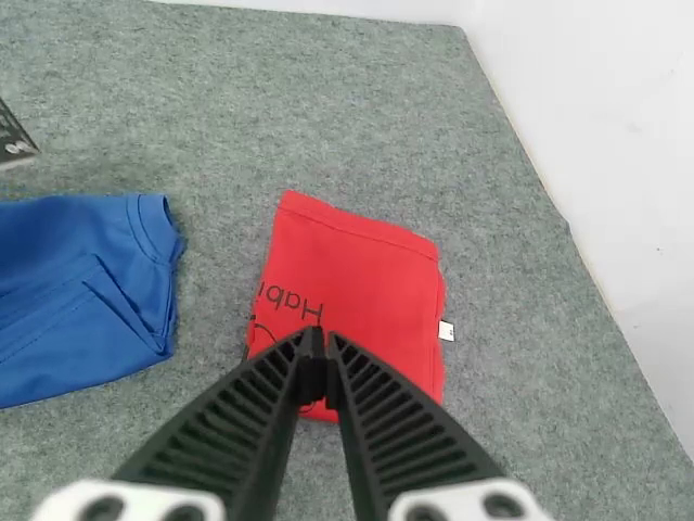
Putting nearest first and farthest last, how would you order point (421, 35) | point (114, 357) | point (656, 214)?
point (114, 357) → point (656, 214) → point (421, 35)

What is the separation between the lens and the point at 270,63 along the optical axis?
1.592 feet

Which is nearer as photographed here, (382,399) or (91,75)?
(382,399)

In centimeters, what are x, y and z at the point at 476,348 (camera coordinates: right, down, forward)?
(10.4, 7.7, 42.8)

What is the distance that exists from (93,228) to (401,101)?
334 millimetres

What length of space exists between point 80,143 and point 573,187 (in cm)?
46.4

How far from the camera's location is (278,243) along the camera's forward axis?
373 mm

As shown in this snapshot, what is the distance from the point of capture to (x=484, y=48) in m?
0.600

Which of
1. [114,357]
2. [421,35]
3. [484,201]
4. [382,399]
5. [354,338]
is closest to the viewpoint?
[382,399]

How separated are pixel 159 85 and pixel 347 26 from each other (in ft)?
0.749

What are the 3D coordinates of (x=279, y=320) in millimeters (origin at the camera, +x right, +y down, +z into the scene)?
(-58, 44, 360)

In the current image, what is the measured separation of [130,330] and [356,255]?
0.561 ft

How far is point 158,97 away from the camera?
42.3 cm

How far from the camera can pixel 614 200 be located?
47.7 centimetres

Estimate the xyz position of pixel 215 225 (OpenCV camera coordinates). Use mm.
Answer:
(-114, -29, 391)

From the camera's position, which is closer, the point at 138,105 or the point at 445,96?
the point at 138,105

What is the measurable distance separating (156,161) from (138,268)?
0.107 m

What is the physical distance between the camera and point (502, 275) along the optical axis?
0.475 m

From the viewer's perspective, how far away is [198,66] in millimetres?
452

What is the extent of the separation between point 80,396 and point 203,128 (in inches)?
9.27

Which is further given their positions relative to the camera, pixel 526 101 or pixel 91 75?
pixel 526 101

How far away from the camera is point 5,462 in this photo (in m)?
0.281

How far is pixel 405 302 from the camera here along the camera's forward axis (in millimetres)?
389
